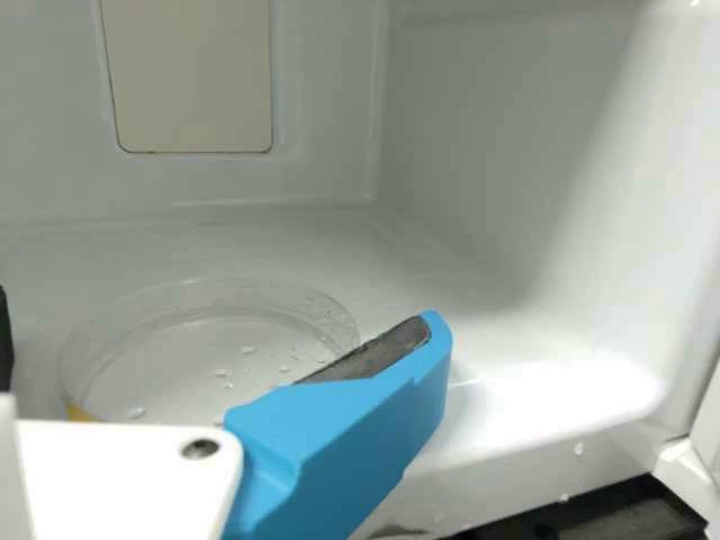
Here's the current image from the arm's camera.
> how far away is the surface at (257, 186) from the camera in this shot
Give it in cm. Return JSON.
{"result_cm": 36}
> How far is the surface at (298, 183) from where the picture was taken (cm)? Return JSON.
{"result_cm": 37}
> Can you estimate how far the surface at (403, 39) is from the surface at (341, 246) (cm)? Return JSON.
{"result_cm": 15}
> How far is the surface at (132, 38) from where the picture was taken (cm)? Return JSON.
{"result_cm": 30}
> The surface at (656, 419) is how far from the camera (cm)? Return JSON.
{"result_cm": 18}
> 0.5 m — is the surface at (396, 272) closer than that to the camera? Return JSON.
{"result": true}
